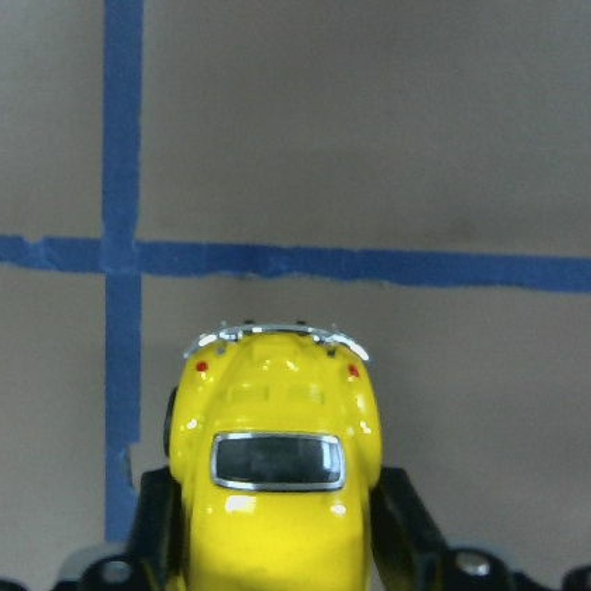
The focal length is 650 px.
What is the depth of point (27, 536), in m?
0.194
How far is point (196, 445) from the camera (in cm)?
13.9
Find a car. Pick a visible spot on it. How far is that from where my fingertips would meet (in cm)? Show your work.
Where the fingertips would meet: pixel (274, 510), depth ≈ 16.0 cm
Car: pixel (272, 473), depth ≈ 12.8 cm
Ahead = object depth − fingertip depth = 12.8 − 16.0 = -3.2 cm
Right of the fingertips ≈ -0.3 cm
Down from the fingertips ≈ -1.9 cm
Straight-line distance = √(ahead² + right² + down²) = √((-3.2)² + (-0.3)² + (-1.9)²) = 3.7 cm
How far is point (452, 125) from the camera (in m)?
0.171
